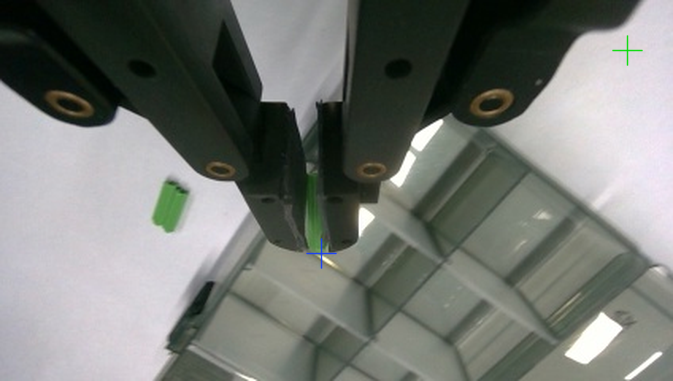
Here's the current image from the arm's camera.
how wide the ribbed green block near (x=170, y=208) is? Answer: ~1.4 cm
